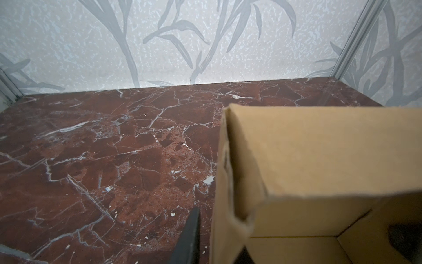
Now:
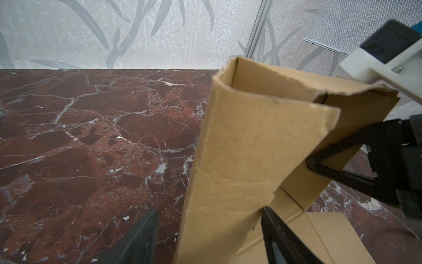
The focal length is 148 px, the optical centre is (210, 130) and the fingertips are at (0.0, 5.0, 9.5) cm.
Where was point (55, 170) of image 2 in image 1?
[141, 161]
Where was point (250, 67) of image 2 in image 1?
[235, 122]
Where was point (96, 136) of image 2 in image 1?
[169, 141]
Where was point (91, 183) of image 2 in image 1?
[158, 177]
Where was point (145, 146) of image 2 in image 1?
[200, 155]
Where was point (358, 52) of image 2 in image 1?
out of view
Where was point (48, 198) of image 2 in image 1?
[134, 180]
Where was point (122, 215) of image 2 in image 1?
[171, 210]
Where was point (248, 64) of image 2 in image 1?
[234, 118]
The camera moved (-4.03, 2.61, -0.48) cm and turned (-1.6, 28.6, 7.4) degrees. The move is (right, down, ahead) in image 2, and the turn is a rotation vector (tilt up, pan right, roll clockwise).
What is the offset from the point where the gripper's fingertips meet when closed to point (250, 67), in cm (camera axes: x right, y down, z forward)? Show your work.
Match in image 1: (235, 122)
Lens distortion: small
Corrected for the turn = (235, 122) rotated by (1.6, -28.6, -7.4) degrees = (158, 119)
Shift in x = 158 − 250 = -92 px
Pixels from centre = 158 − 210 = -52 px
Depth = (focal length × move right − pixels from centre × move ahead) ÷ shift = (148 × (-4.03) − (-52) × (-0.48)) ÷ (-92) = (-596.44 − 24.96) ÷ (-92) = -621.4 ÷ (-92) = 6.8 cm
Right of the camera ≈ 1.8 cm
Down from the camera ≈ -2.7 cm
Offset = (right, down, depth) − fingertips = (1.8, -2.7, 6.8) − (0.0, 5.0, 9.5) = (1.8, -7.7, -2.7) cm
Is that point where the fingertips would close? no
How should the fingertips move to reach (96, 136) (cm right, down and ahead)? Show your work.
Match in image 1: (169, 141)
Lens distortion: small
Corrected for the turn = (169, 141) rotated by (1.6, -28.6, -7.4) degrees = (70, 153)
Shift in x = 70 − 96 = -26 px
Pixels from centre = 70 − 210 = -140 px
Depth = (focal length × move right − pixels from centre × move ahead) ÷ shift = (148 × (-4.03) − (-140) × (-0.48)) ÷ (-26) = (-596.44 − 67.2) ÷ (-26) = -663.64 ÷ (-26) = 25.5 cm
Right of the camera ≈ -19.5 cm
Down from the camera ≈ 0.9 cm
Offset = (right, down, depth) − fingertips = (-19.5, 0.9, 25.5) − (0.0, 5.0, 9.5) = (-19.5, -4.1, 16.0) cm
Is that point where the fingertips would close? no
